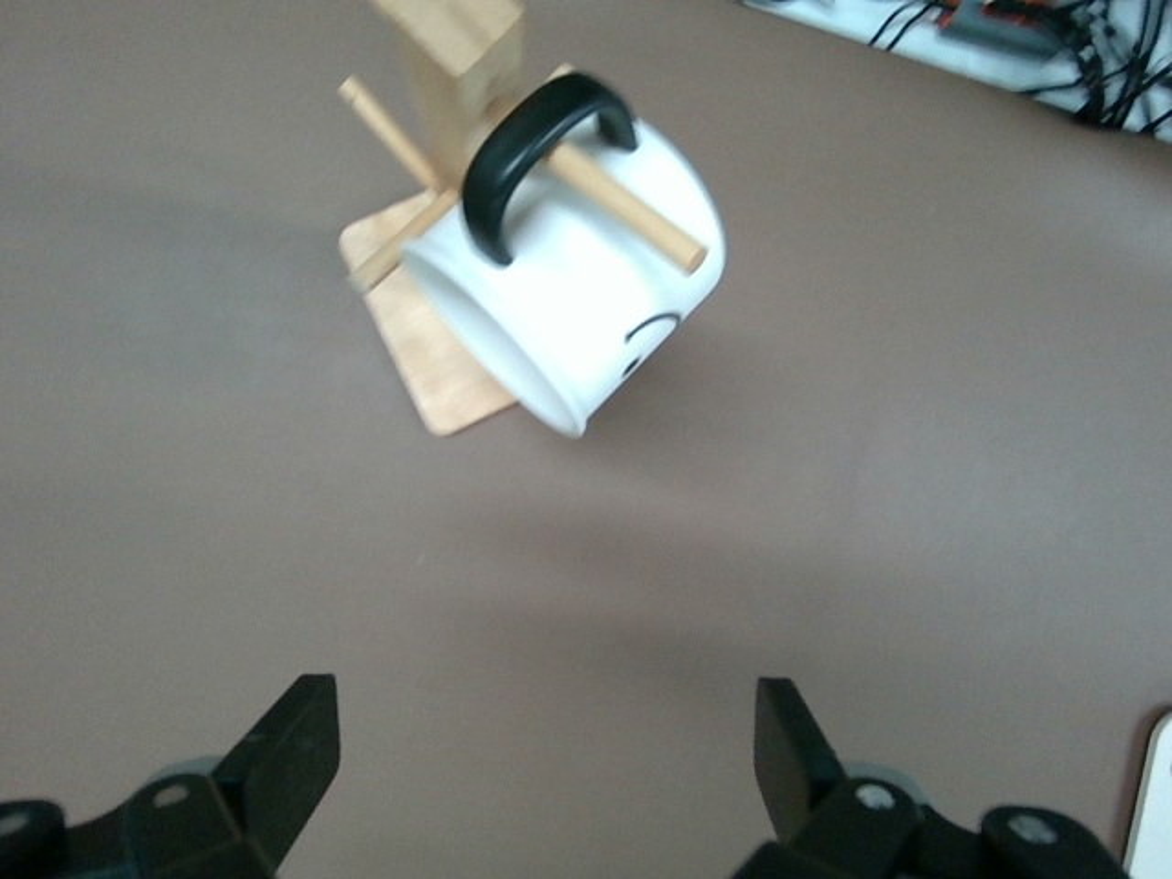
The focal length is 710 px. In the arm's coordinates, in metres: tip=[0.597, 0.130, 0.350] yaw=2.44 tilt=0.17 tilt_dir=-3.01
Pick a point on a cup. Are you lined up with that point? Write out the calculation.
Cup: pixel (583, 282)
Where the gripper would land: (523, 552)
Gap right in the picture ≈ 0.016 m
Gap up in the picture ≈ 0.119 m
Picture right, in the arm's axes = (cos(yaw), sin(yaw)) = (cos(2.44), sin(2.44)) = (-0.764, 0.645)
Picture up, in the arm's axes = (-sin(yaw), cos(yaw)) = (-0.645, -0.764)
Move = gap right × picture right + gap up × picture up = 0.016 × (-0.764, 0.645) + 0.119 × (-0.645, -0.764) = (-0.089, -0.081) m
Goal = tip + move = (0.597, 0.130) + (-0.089, -0.081) = (0.508, 0.049) m
Distance to move = √((-0.089)² + (-0.081)²) = 0.120 m
Lined up (within 0.02 m)? 0.120 ≥ 0.02, so no
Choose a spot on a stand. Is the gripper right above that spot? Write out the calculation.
Stand: pixel (431, 358)
Where the gripper would land: (523, 552)
Gap right in the picture ≈ -0.063 m
Gap up in the picture ≈ 0.141 m
Picture right, in the arm's axes = (cos(yaw), sin(yaw)) = (cos(2.44), sin(2.44)) = (-0.764, 0.645)
Picture up, in the arm's axes = (-sin(yaw), cos(yaw)) = (-0.645, -0.764)
Move = gap right × picture right + gap up × picture up = -0.063 × (-0.764, 0.645) + 0.141 × (-0.645, -0.764) = (-0.043, -0.148) m
Goal = tip + move = (0.597, 0.130) + (-0.043, -0.148) = (0.554, -0.018) m
Distance to move = √((-0.043)² + (-0.148)²) = 0.154 m
Lined up (within 0.02 m)? 0.154 ≥ 0.02, so no
